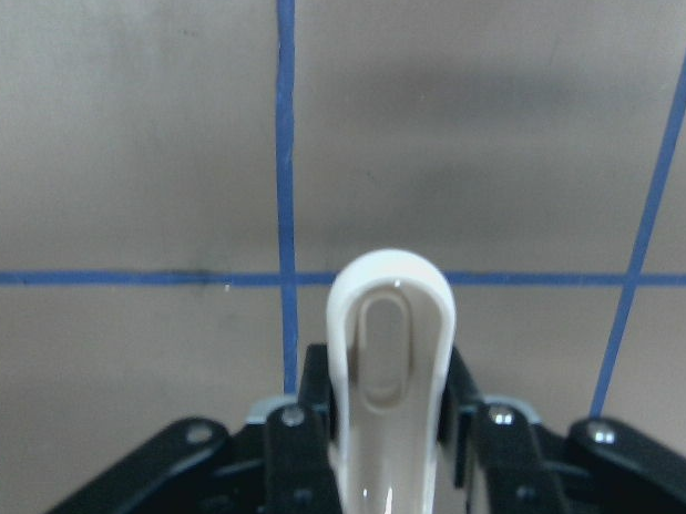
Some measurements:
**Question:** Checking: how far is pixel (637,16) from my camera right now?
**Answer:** 285 mm

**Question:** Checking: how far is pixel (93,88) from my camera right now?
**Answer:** 284 mm

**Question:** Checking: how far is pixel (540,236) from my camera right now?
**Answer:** 327 mm

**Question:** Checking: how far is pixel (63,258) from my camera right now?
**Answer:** 317 mm

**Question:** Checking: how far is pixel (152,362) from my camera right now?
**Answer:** 344 mm

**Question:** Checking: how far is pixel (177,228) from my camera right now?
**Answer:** 313 mm

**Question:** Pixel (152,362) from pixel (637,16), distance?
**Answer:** 363 mm

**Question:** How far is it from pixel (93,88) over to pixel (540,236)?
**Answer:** 279 mm

